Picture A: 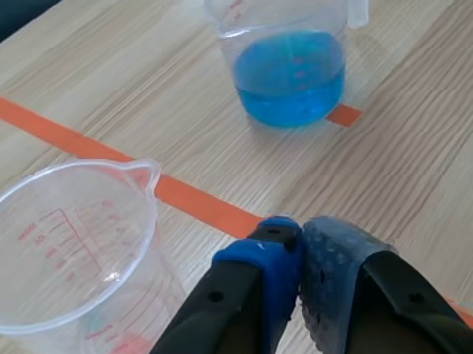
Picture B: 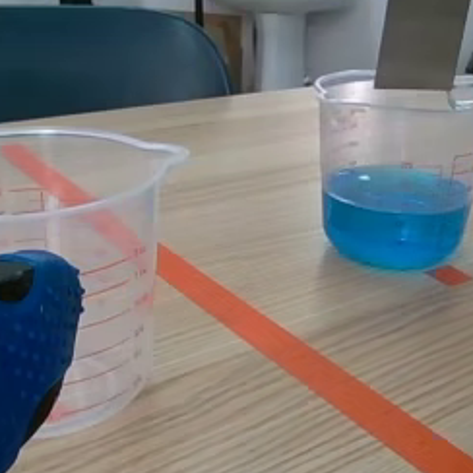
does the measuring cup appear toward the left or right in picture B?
right
